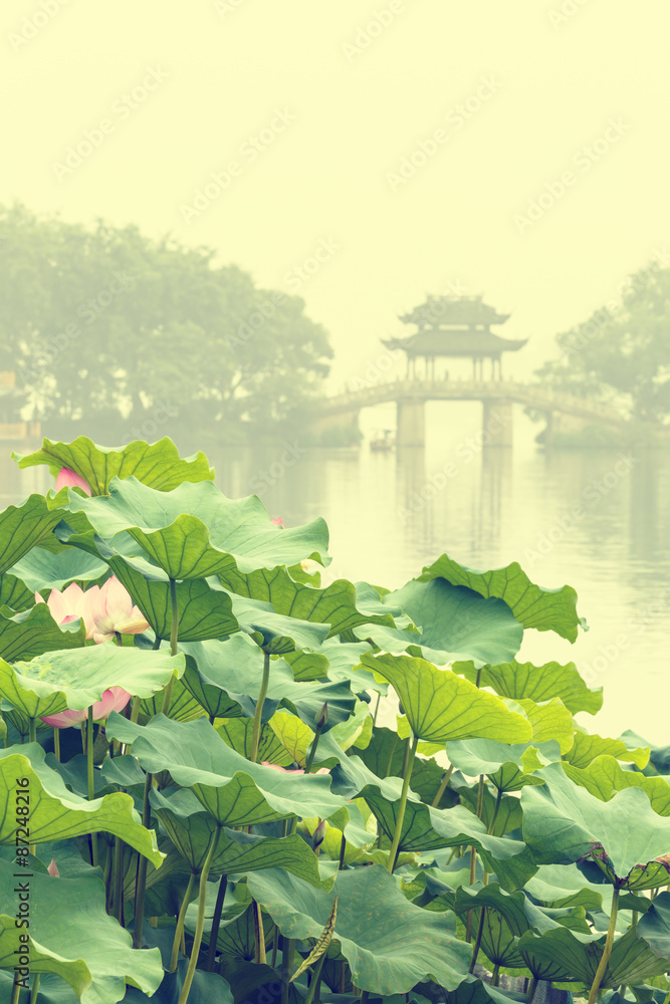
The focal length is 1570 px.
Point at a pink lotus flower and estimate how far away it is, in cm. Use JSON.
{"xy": [98, 710], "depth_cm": 309.2}
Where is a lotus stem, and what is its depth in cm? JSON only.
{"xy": [141, 870], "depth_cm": 298.0}
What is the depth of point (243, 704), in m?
3.12
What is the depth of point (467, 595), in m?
3.52
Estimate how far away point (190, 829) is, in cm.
288.7
